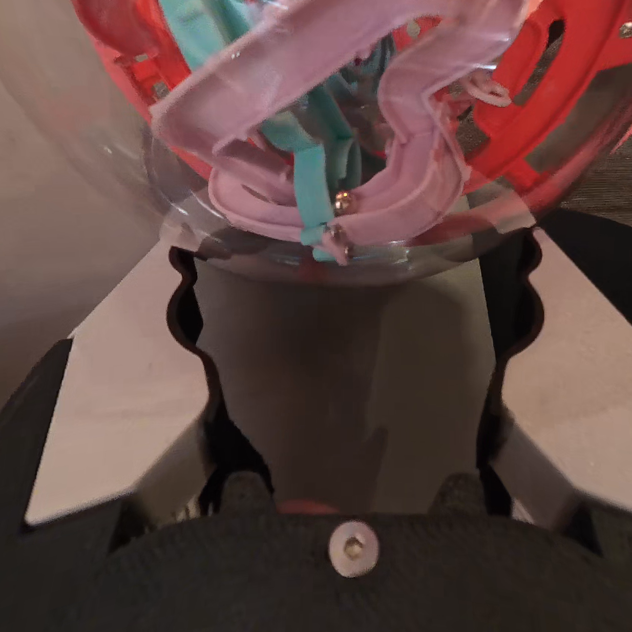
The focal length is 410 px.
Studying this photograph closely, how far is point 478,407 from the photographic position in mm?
205

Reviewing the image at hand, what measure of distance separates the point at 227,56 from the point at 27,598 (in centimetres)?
7.2

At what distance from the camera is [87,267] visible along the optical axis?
171 mm

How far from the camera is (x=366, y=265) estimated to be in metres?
0.098

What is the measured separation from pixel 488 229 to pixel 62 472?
0.317 ft

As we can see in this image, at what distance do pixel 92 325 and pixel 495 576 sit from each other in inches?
3.33

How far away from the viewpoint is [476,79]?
6.6cm

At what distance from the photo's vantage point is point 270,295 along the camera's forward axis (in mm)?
185

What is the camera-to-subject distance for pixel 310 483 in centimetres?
18.6

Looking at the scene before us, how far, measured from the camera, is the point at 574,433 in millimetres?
65

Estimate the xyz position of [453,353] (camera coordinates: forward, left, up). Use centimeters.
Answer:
(20.3, -7.0, -1.7)

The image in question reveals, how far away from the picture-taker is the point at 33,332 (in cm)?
16.6

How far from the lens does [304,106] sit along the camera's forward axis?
0.066 metres

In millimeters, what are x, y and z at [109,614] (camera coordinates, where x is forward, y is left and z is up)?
(51, 21, -31)

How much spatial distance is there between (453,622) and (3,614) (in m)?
0.051

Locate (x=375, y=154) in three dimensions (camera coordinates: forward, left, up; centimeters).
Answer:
(7.4, -1.2, 3.1)
